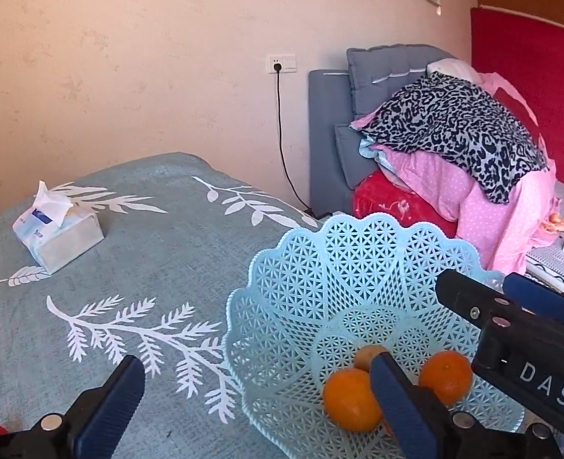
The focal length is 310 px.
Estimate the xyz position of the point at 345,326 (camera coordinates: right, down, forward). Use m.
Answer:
(0.052, 0.077, 0.239)

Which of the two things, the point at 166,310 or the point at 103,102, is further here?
the point at 103,102

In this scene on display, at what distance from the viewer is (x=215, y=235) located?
358mm

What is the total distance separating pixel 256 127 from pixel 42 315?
1310 mm

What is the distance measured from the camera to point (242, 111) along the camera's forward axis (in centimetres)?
133.2

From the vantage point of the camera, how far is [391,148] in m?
1.340

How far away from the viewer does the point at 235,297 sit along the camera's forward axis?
20.1 centimetres

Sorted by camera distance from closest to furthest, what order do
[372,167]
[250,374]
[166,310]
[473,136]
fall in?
[250,374]
[166,310]
[473,136]
[372,167]

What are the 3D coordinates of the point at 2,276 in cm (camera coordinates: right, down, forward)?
(-37.0, 4.8, 28.3)

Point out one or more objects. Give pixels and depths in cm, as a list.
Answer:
- bench cloth (160, 262): 31.9 cm

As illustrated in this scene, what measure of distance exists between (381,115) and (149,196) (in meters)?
1.298

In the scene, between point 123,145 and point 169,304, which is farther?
point 123,145

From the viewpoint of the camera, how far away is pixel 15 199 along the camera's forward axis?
81.8cm

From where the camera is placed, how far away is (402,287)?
0.842ft

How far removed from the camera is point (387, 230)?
265 mm

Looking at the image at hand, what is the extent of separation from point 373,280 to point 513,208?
1024 millimetres

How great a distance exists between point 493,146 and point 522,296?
42.97 inches

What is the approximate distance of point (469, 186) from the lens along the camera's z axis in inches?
40.34
